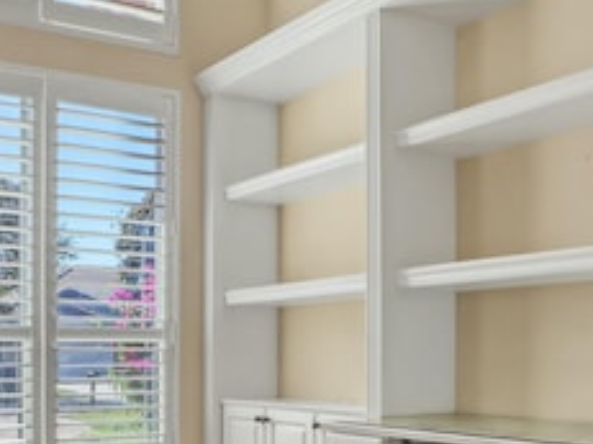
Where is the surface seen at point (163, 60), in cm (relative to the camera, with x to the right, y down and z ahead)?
(-66, -78, 453)

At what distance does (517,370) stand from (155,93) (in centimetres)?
223

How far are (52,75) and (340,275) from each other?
5.24 feet

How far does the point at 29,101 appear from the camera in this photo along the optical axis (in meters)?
4.07

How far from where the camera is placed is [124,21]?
4.43m

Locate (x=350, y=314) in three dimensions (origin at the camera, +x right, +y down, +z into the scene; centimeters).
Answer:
(25, 43, 413)

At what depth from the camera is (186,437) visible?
14.3 feet

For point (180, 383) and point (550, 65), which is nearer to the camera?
point (550, 65)

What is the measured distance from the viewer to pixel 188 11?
15.2ft

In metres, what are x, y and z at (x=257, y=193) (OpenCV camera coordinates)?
(-0.19, -0.13, 4.34)

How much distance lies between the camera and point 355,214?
4.16m

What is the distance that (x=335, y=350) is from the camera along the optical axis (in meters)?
4.20

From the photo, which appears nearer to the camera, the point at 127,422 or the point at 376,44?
the point at 376,44

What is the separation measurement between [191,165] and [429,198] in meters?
1.48

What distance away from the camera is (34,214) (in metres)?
4.00

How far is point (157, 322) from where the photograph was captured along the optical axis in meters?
4.35

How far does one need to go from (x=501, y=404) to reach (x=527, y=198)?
2.54 feet

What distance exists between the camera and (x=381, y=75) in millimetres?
3481

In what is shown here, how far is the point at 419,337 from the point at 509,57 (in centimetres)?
110

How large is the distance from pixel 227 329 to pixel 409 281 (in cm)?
139

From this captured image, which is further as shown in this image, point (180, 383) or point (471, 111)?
point (180, 383)
